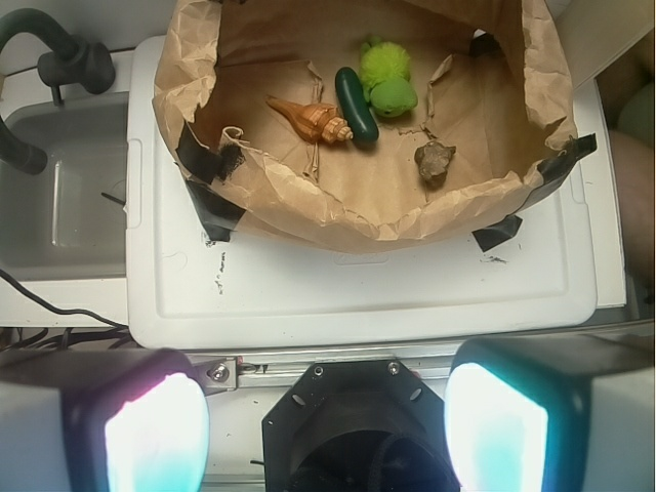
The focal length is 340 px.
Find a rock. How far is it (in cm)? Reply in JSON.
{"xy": [437, 161], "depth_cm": 27.0}
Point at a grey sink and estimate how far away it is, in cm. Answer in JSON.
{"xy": [63, 183], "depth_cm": 38.0}
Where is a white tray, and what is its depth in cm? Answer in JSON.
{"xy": [359, 297], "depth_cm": 28.5}
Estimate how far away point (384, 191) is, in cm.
29.7
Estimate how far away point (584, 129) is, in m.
0.295
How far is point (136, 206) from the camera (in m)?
0.298
